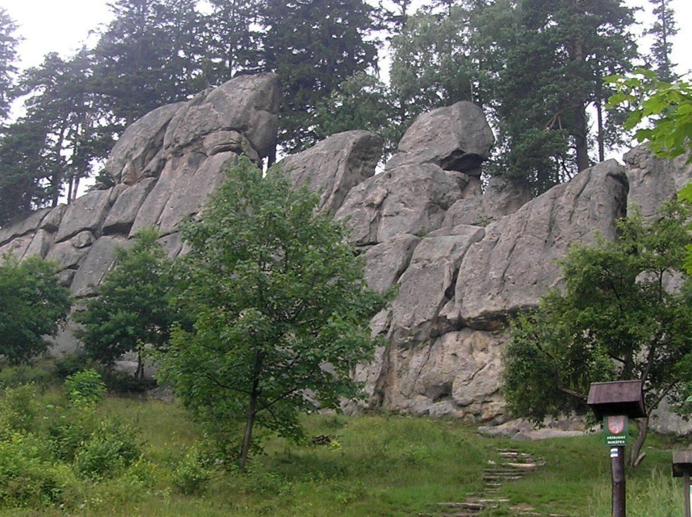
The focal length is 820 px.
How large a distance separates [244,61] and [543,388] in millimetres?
34044

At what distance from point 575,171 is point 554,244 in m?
9.96

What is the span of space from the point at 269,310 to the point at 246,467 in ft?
12.5

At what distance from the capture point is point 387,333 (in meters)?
33.3

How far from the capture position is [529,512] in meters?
17.2

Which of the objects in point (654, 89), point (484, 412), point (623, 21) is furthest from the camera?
point (623, 21)

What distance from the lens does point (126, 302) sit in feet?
114

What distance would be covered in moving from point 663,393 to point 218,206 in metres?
13.0

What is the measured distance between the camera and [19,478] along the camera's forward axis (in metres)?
15.4

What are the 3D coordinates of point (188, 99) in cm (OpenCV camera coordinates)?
(-899, -914, 4810)

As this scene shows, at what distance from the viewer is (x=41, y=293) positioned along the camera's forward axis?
1517 inches

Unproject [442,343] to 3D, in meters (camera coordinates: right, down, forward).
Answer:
(3.82, 3.37, 32.27)

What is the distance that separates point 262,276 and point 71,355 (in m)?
18.8

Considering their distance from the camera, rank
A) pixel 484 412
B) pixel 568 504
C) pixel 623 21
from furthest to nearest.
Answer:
pixel 623 21, pixel 484 412, pixel 568 504

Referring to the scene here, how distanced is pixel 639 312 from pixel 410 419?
1057 cm

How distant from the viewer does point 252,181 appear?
71.0 feet

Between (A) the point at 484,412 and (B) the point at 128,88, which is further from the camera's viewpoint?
(B) the point at 128,88

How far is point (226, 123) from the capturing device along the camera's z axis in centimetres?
4450

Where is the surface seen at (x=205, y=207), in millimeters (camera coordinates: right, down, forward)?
(-3993, -1447, 23725)

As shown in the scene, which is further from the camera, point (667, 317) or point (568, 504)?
point (667, 317)

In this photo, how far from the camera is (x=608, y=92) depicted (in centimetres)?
3681

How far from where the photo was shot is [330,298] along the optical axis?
20.4m

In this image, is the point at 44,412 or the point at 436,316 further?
the point at 436,316
